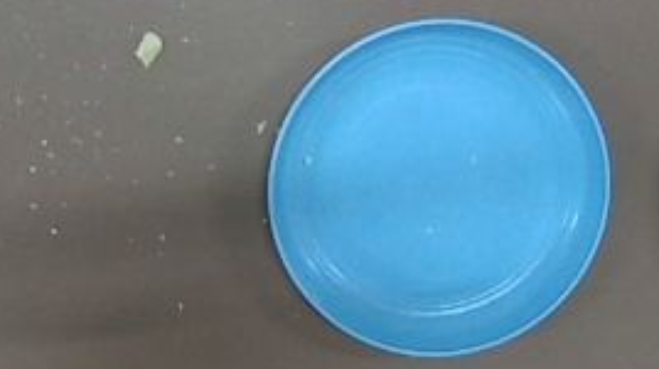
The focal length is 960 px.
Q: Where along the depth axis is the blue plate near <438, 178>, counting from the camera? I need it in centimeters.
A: I'd say 56.4 cm.
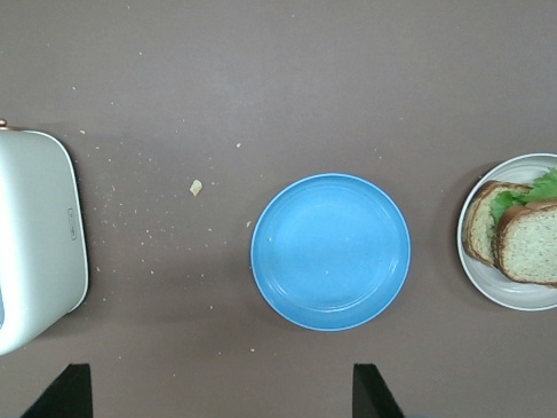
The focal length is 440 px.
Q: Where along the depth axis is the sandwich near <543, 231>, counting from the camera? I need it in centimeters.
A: I'd say 49.3 cm.
